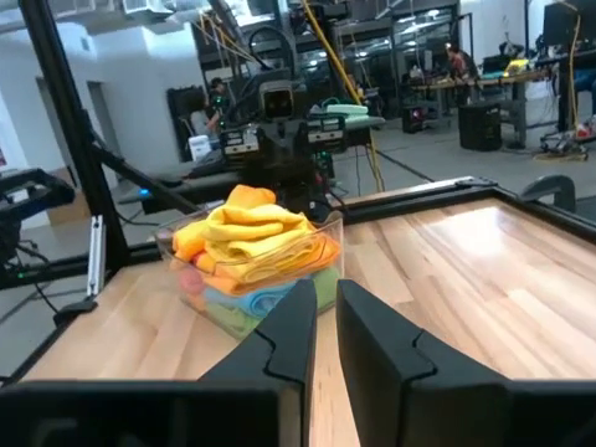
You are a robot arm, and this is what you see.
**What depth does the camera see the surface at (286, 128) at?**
approximately 0.55 m

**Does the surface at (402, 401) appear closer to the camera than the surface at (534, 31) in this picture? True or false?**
true

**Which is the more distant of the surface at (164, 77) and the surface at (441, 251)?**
the surface at (164, 77)

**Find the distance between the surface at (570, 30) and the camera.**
approximately 3.56 m

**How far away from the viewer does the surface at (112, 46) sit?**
approximately 4.45 m

